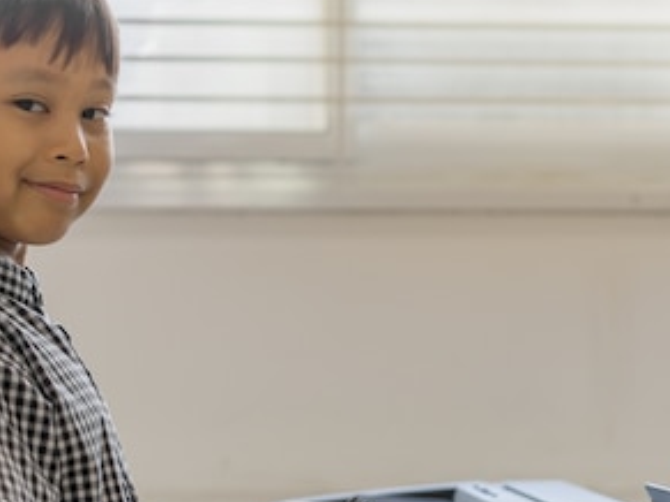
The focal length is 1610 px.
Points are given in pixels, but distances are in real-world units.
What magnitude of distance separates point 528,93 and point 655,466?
580 mm

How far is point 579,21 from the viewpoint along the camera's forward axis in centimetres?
239

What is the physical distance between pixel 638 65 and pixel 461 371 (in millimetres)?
525

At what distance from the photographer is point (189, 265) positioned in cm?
232

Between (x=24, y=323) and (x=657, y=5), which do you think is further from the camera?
(x=657, y=5)

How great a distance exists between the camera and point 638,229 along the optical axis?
236cm

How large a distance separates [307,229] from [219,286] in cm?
15

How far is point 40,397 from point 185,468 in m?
1.12

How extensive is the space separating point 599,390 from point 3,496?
1401 mm

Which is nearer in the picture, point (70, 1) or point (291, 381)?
point (70, 1)

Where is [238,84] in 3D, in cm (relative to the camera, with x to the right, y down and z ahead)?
(-14, -25, 237)

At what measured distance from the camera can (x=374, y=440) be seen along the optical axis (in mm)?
2324

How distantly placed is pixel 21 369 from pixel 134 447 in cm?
111

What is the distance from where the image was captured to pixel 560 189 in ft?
7.68

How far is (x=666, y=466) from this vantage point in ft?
7.70

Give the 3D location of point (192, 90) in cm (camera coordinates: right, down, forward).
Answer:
(-21, -23, 236)

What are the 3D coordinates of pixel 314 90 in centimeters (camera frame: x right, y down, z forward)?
(-3, -24, 238)

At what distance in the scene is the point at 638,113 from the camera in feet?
7.89

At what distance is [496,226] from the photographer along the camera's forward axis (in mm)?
2355

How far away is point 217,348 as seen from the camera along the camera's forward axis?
91.2 inches

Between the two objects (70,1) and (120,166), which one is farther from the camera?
(120,166)
